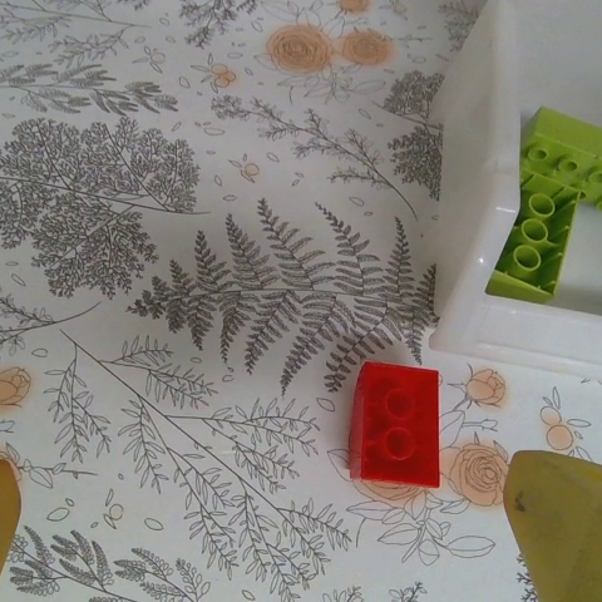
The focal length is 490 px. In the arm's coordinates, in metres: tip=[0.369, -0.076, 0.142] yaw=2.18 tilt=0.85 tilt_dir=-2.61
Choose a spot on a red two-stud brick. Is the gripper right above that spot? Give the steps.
Red two-stud brick: at (394, 423)
Going straight down, the gripper lands at: (234, 493)
Gap right in the picture ≈ 0.065 m
Gap up in the picture ≈ 0.027 m
Picture right, in the arm's axes = (cos(yaw), sin(yaw)) = (cos(2.18), sin(2.18)) = (-0.572, 0.820)
Picture up, in the arm's axes = (-sin(yaw), cos(yaw)) = (-0.820, -0.572)
Move = gap right × picture right + gap up × picture up = 0.065 × (-0.572, 0.820) + 0.027 × (-0.820, -0.572) = (-0.059, 0.038) m
Goal = tip + move = (0.369, -0.076) + (-0.059, 0.038) = (0.310, -0.038) m
Distance to move = √((-0.059)² + 0.038²) = 0.070 m
Lined up (within 0.02 m)? 0.070 ≥ 0.02, so no
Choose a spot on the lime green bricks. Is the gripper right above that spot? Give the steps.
Lime green bricks: at (554, 202)
Going straight down, the gripper lands at: (234, 493)
Gap right in the picture ≈ 0.162 m
Gap up in the picture ≈ 0.137 m
Picture right, in the arm's axes = (cos(yaw), sin(yaw)) = (cos(2.18), sin(2.18)) = (-0.572, 0.820)
Picture up, in the arm's axes = (-sin(yaw), cos(yaw)) = (-0.820, -0.572)
Move = gap right × picture right + gap up × picture up = 0.162 × (-0.572, 0.820) + 0.137 × (-0.820, -0.572) = (-0.205, 0.054) m
Goal = tip + move = (0.369, -0.076) + (-0.205, 0.054) = (0.164, -0.022) m
Distance to move = √((-0.205)² + 0.054²) = 0.212 m
Lined up (within 0.02 m)? 0.212 ≥ 0.02, so no
